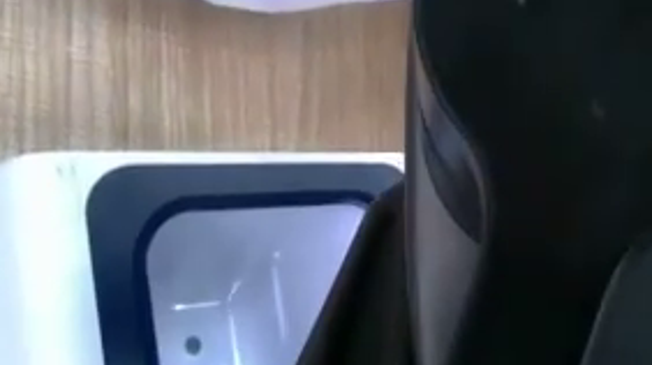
what is distance of the spot at pixel column 82, row 58 to the camera
239 millimeters
Tell me if the spot at pixel column 8, row 287 is nearer to the camera than 80 millimeters. Answer yes or no.
no
How far is the spot at pixel column 273, row 105 beyond the spot at pixel column 93, row 38 as seen from the camera?
39 millimeters
Which one is closer up, the spot at pixel column 151, row 227 or the spot at pixel column 197, row 102?
the spot at pixel column 151, row 227
Find the distance between the spot at pixel column 257, row 333 and the camera.
181 millimeters
what is distance between the spot at pixel column 93, row 38 and the spot at pixel column 8, row 287
99 millimeters
Estimate how far the spot at pixel column 151, row 227 lies from the spot at pixel column 257, row 333 in the physical scene.
34 millimeters
